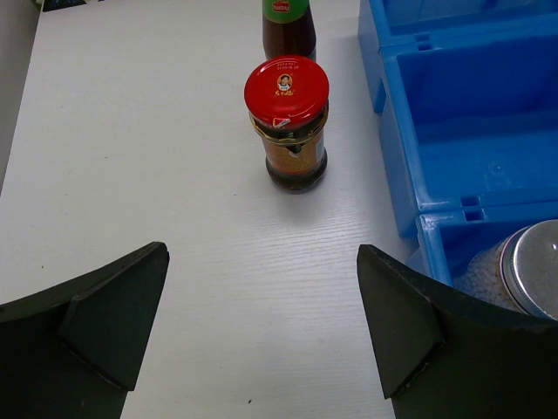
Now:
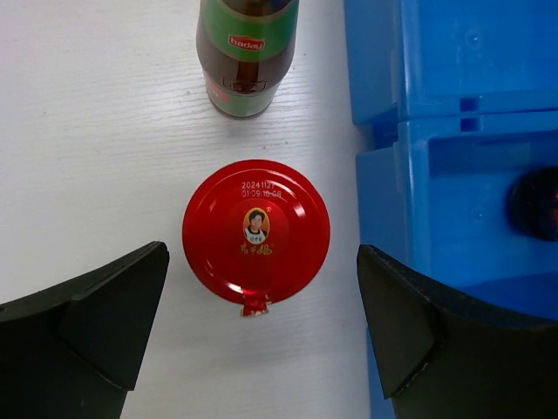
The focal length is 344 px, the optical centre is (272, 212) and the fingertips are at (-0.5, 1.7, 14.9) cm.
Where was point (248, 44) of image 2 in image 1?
[281, 6]
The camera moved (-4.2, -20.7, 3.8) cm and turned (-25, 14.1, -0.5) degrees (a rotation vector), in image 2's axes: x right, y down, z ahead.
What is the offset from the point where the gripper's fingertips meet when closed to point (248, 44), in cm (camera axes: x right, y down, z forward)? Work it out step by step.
Match in image 1: (281, 6)
Lens distortion: small
With the camera's turn undone = (281, 6) rotated by (25, -14.1, 0.5) degrees = (179, -311)
Parallax in y = -311 - 44 = -355 px
Pixels from centre = -311 - 212 = -523 px
Depth = (focal length · move down - pixels from centre · move ahead) / parallax = (344 · (-20.7) - (-523) · 3.8) / (-355) = (-7120.8 - (-1987.4)) / (-355) = -5133.4 / (-355) = 14.5 cm
Right of the camera = (x - centre x) · depth / focal length = (248 - 272) · 14.5 / 344 = -1.0 cm
Down from the camera = (y - centre y) · depth / focal length = (44 - 212) · 14.5 / 344 = -7.1 cm
Offset = (right, down, depth) - fingertips = (-1.0, -7.1, 14.5) - (-0.5, 1.7, 14.9) = (-0.5, -8.8, -0.4) cm
Is that point where the fingertips would close? no
